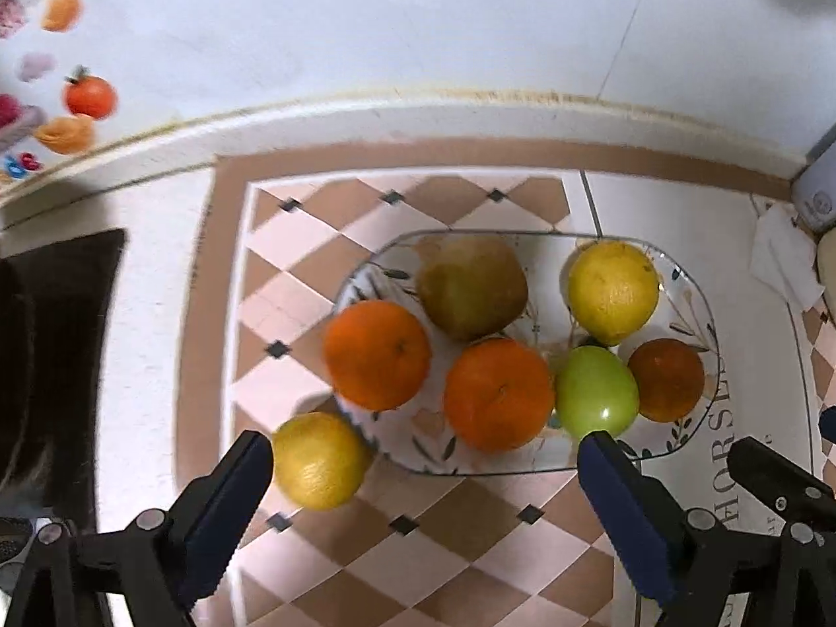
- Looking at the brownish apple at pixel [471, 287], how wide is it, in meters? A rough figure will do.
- 0.06 m.
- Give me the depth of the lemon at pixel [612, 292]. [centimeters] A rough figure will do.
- 23 cm.
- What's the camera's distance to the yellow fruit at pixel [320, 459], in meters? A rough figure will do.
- 0.20 m.
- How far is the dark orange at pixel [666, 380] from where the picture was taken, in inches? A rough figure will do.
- 8 in.
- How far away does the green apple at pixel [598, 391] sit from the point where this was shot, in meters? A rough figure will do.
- 0.21 m.
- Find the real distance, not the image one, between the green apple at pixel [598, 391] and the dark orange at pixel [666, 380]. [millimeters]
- 49 mm.
